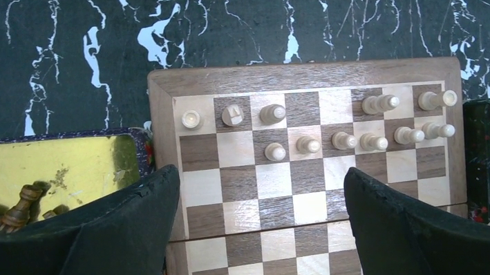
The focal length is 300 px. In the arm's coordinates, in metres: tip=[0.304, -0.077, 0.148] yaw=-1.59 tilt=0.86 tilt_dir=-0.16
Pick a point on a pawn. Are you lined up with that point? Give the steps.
Pawn: pixel (408, 135)
Spot straight below the gripper: (242, 155)
Offset right in the image ~ 0.148 m
Offset up in the image ~ 0.017 m
Image right, in the arm's axes = (cos(yaw), sin(yaw)) = (cos(-1.59), sin(-1.59)) = (-0.019, -1.000)
Image up, in the arm's axes = (-sin(yaw), cos(yaw)) = (1.000, -0.019)
Move = offset right * image right + offset up * image up = 0.148 * (-0.019, -1.000) + 0.017 * (1.000, -0.019) = (0.014, -0.148) m
New position = tip + move = (0.304, -0.077) + (0.014, -0.148) = (0.318, -0.225) m
Length of the move = sqrt(0.014**2 + (-0.148)**2) = 0.149 m
Lined up (within 0.02 m)? 0.149 >= 0.02, so no
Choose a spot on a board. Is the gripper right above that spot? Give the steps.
Board: pixel (251, 196)
Spot straight below the gripper: (242, 155)
Offset right in the image ~ 0.008 m
Offset up in the image ~ -0.036 m
Image right, in the arm's axes = (cos(yaw), sin(yaw)) = (cos(-1.59), sin(-1.59)) = (-0.019, -1.000)
Image up, in the arm's axes = (-sin(yaw), cos(yaw)) = (1.000, -0.019)
Move = offset right * image right + offset up * image up = 0.008 * (-0.019, -1.000) + (-0.036) * (1.000, -0.019) = (-0.036, -0.007) m
New position = tip + move = (0.304, -0.077) + (-0.036, -0.007) = (0.268, -0.084) m
Length of the move = sqrt((-0.036)**2 + (-0.007)**2) = 0.037 m
Lined up (within 0.02 m)? 0.037 >= 0.02, so no
